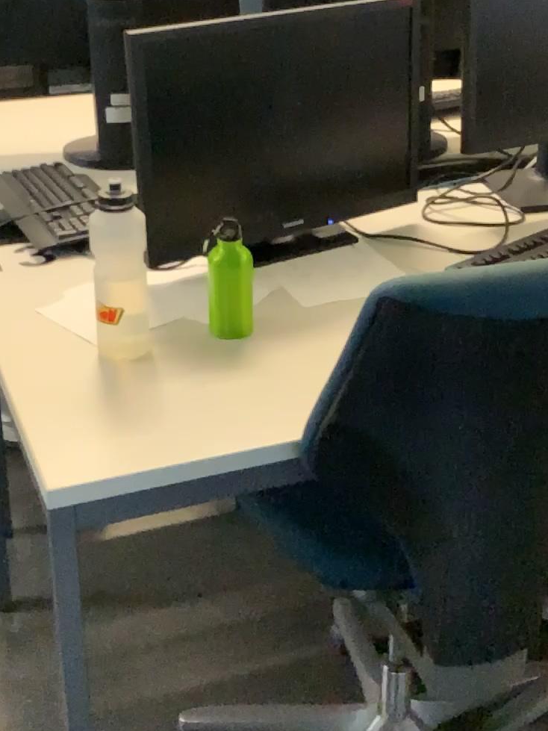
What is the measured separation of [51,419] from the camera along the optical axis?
1517 millimetres

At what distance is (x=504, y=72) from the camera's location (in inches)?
84.3

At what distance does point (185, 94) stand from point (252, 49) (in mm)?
137

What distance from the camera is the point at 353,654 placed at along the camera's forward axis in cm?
199

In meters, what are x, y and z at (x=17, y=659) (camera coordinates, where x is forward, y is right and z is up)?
(2.21, -0.46, -0.53)

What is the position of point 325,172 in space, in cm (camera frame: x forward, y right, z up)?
(204, 9, 33)

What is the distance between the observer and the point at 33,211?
7.06 feet

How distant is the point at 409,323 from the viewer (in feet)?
4.22

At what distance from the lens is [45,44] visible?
2431 mm

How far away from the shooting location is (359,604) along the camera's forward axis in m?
2.09

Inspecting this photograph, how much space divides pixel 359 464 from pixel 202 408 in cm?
24

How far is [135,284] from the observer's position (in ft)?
5.76

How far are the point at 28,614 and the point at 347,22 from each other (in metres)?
1.26

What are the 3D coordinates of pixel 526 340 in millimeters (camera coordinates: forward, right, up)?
(1301, 277, 27)

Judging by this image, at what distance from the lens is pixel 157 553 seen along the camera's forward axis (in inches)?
97.2
